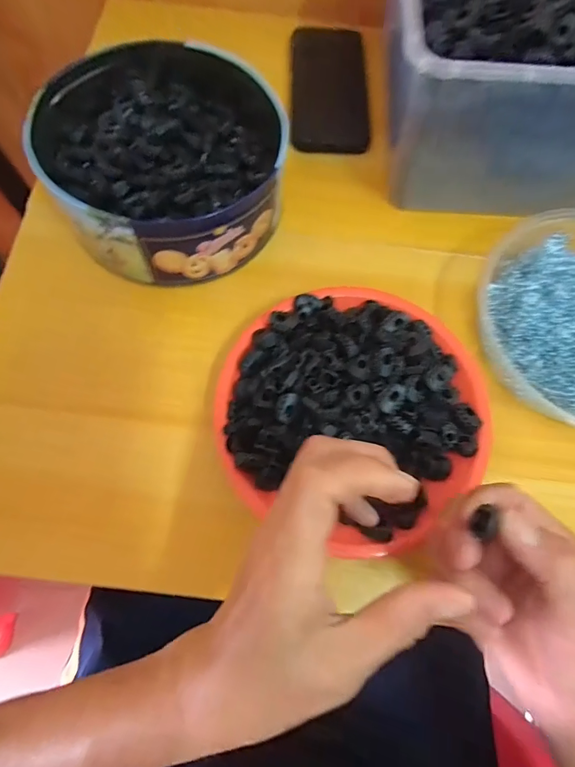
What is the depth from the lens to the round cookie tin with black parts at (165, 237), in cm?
35.8
